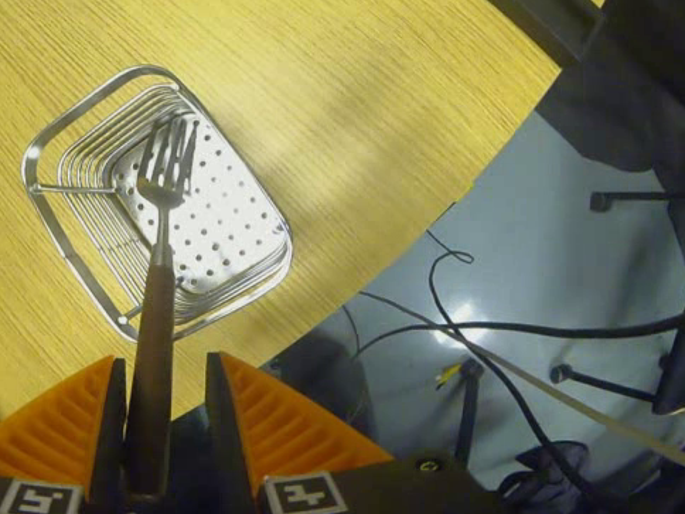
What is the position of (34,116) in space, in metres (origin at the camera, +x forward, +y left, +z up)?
(0.217, 0.178, 0.094)

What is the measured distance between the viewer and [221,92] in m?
0.22

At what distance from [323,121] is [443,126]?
0.07 meters

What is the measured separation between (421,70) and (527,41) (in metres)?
0.07

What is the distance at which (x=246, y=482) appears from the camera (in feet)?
0.27

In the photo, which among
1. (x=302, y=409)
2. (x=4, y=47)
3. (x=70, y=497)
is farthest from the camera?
(x=4, y=47)

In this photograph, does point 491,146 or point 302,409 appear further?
point 491,146

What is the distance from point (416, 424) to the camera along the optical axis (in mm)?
998

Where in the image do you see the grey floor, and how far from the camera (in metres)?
(507, 249), 0.964 metres

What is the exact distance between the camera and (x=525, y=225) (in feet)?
3.15

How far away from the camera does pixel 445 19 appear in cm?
22.5

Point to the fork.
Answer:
(160, 249)

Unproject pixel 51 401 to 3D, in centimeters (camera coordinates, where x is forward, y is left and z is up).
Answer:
(9.8, 7.0, -4.7)

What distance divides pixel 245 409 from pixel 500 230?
0.92 m

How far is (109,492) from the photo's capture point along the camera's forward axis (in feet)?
0.24

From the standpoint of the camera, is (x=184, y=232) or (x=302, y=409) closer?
(x=302, y=409)

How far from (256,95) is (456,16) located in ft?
0.42

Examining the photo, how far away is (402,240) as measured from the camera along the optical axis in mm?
241

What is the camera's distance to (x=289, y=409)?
0.12 meters

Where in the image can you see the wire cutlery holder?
(82,143)
